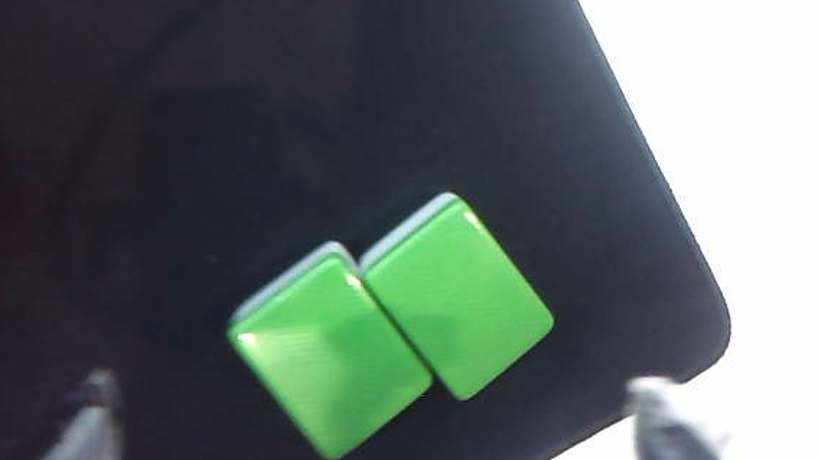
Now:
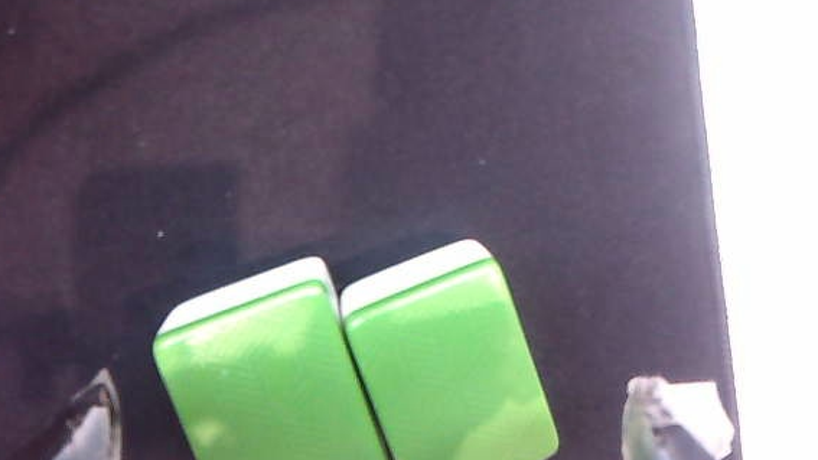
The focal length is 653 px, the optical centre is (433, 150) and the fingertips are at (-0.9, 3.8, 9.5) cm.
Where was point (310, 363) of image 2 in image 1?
[347, 312]
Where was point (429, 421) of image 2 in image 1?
[447, 330]
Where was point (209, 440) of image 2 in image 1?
[288, 391]
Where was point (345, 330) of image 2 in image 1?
[366, 281]
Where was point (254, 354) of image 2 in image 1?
[306, 317]
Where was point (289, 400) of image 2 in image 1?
[339, 343]
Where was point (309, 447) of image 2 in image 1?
[364, 375]
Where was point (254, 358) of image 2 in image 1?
[306, 320]
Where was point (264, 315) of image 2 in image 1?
[304, 288]
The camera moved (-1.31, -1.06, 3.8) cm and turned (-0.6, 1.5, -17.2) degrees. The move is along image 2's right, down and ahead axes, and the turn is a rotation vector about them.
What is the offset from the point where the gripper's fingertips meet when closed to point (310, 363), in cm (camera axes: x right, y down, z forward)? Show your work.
In image 1: (347, 312)
Lens distortion: small
Without the rotation = (347, 312) rotated by (0.6, -1.5, 17.2) degrees = (287, 270)
Parallax in y = 270 - 363 = -93 px
Pixels from centre = 270 - 150 = 120 px
Depth = (focal length * move down - pixels from centre * move ahead) / parallax = (653 * (-1.06) - 120 * 3.8) / (-93) = (-692.18 - 456) / (-93) = -1148.18 / (-93) = 12.3 cm
Right of the camera = (x - centre x) * depth / focal length = (310 - 433) * 12.3 / 653 = -2.3 cm
Down from the camera = (y - centre y) * depth / focal length = (363 - 150) * 12.3 / 653 = 4.0 cm
Offset = (right, down, depth) - fingertips = (-2.3, 4.0, 12.3) - (-0.9, 3.8, 9.5) = (-1.4, 0.2, 2.8) cm
Between the fingers? no
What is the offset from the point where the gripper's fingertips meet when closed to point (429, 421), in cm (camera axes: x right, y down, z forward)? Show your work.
In image 1: (447, 330)
Lens distortion: small
Without the rotation = (447, 330) rotated by (0.6, -1.5, 17.2) degrees = (377, 316)
Parallax in y = 316 - 421 = -105 px
Pixels from centre = 316 - 150 = 166 px
Depth = (focal length * move down - pixels from centre * move ahead) / parallax = (653 * (-1.06) - 166 * 3.8) / (-105) = (-692.18 - 630.8) / (-105) = -1322.98 / (-105) = 12.6 cm
Right of the camera = (x - centre x) * depth / focal length = (429 - 433) * 12.6 / 653 = -0.1 cm
Down from the camera = (y - centre y) * depth / focal length = (421 - 150) * 12.6 / 653 = 5.2 cm
Offset = (right, down, depth) - fingertips = (-0.1, 5.2, 12.6) - (-0.9, 3.8, 9.5) = (0.8, 1.4, 3.1) cm
Between the fingers? no
